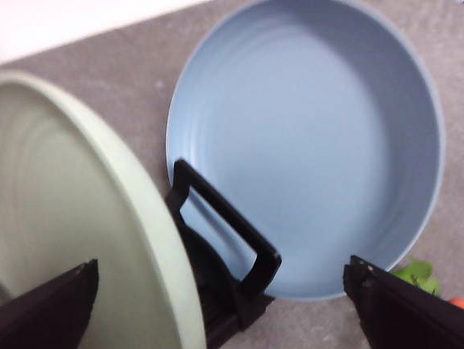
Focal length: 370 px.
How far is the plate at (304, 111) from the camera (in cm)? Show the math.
True size ≈ 19.4 cm
Opposite edges: (218, 26), (407, 250)
Size in pixels = √((407 − 218)² + (250 − 26)²) = 293 px
Distance = focal length × true size ÷ size in pixels = 370 × 19.4 ÷ 293 = 24.5 cm
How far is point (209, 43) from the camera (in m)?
0.270
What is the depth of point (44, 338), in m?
0.079
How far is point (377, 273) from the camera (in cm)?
9.4
